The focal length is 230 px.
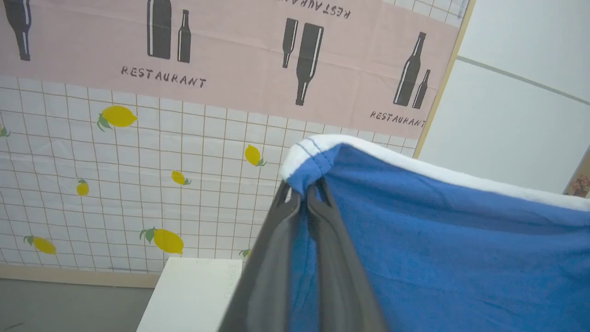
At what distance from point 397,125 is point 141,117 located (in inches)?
25.44

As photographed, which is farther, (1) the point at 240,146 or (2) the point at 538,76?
(2) the point at 538,76

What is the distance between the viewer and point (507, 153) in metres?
0.95

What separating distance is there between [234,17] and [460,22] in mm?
555

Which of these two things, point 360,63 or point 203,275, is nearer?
point 360,63

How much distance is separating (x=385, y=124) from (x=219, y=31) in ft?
1.54

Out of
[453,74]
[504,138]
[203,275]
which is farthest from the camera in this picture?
[504,138]

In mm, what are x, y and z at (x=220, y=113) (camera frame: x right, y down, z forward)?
(-174, -107, 539)

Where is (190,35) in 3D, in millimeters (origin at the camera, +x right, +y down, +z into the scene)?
(-217, -257, 470)

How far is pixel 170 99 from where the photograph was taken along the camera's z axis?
50.9cm

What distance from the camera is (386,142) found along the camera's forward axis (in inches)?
25.12

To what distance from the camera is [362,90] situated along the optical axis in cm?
57.6

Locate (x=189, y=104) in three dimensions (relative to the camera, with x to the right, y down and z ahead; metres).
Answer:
(-0.240, -0.122, 0.520)

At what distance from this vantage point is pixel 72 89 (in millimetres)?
467

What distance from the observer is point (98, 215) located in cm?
58.7

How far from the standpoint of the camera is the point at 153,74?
0.48 m

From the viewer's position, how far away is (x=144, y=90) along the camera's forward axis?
19.42 inches

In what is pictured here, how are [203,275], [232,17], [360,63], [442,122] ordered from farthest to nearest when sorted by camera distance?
[442,122] > [203,275] > [360,63] > [232,17]

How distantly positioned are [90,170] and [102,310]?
431 millimetres

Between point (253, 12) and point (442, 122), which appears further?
point (442, 122)

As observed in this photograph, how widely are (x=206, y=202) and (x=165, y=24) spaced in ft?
1.41

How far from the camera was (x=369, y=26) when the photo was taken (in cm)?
52.4

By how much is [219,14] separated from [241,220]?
0.52m
